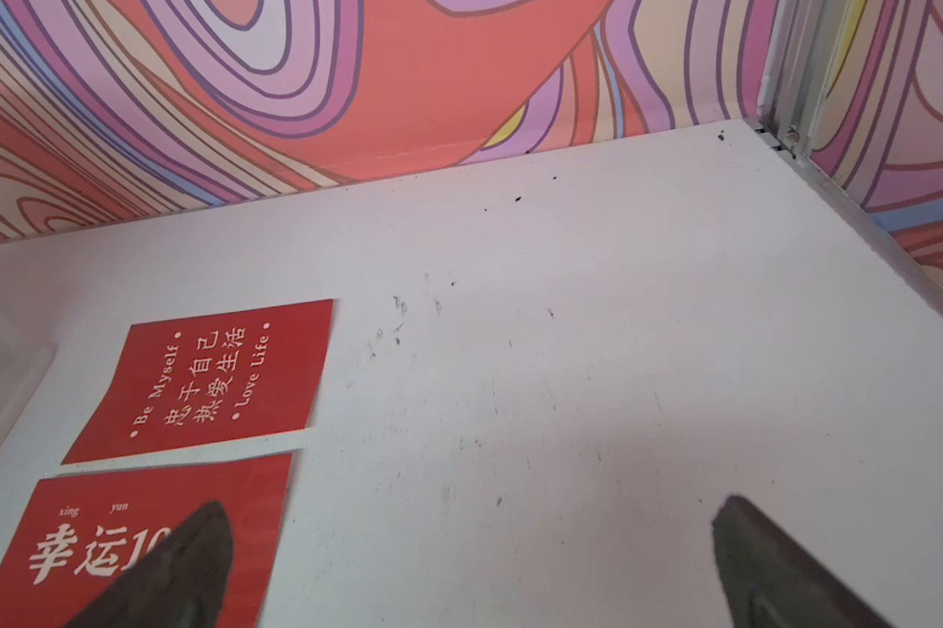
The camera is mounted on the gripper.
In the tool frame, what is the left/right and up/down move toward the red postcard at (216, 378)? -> left: 16.9 cm / down: 12.7 cm
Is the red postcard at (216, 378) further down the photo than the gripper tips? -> no
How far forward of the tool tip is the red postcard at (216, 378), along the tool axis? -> 18.6 cm
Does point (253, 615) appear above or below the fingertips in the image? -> below
